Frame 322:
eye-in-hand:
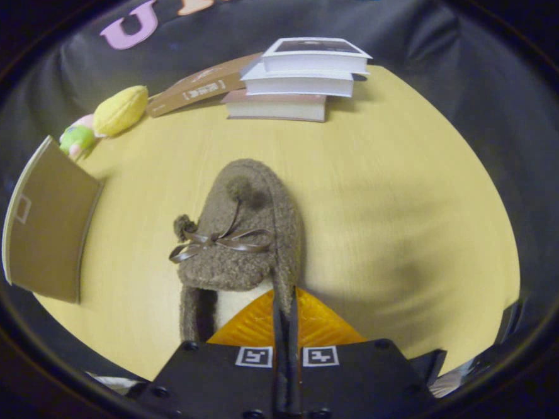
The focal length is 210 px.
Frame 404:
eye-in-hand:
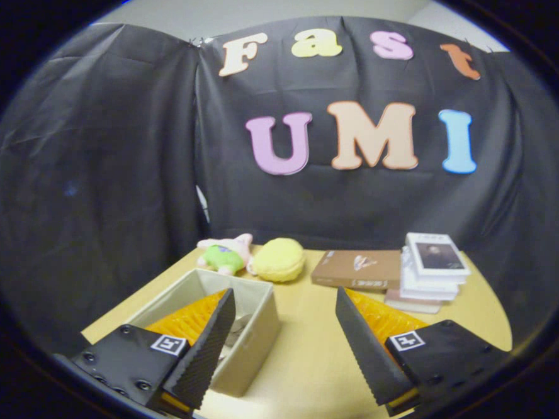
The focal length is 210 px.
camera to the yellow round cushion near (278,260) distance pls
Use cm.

57.4 centimetres

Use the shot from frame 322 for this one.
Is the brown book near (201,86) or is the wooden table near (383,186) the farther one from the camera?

The brown book

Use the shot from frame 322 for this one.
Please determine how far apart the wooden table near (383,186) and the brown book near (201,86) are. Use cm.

36.0 centimetres

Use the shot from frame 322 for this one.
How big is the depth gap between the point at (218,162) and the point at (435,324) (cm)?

13.3 centimetres

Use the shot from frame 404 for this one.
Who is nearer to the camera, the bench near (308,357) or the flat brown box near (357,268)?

The bench

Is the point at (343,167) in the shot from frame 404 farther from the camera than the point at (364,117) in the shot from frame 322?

Yes

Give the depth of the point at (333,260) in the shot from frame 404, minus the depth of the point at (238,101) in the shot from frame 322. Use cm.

33.3 centimetres

